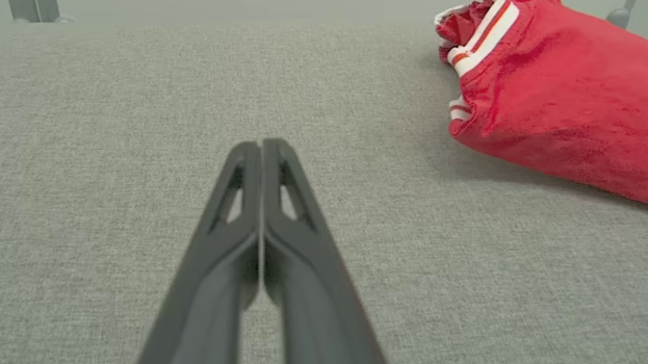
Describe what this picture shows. A dark two-fingered gripper points out over a grey fabric-like surface, with a bundle of red cloth with white striped trim at the right.
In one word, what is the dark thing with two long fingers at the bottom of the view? Gripper
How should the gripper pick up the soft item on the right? Close the jaws gently on a loose fold of the fabric and lift slowly so it doesn't snag or slip.
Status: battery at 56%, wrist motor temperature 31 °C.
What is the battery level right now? The battery is at 56%.
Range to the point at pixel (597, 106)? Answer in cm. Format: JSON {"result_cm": 30.1}
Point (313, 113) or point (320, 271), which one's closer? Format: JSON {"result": "point (320, 271)"}
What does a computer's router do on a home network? A router passes data between the devices on the home network and the internet.
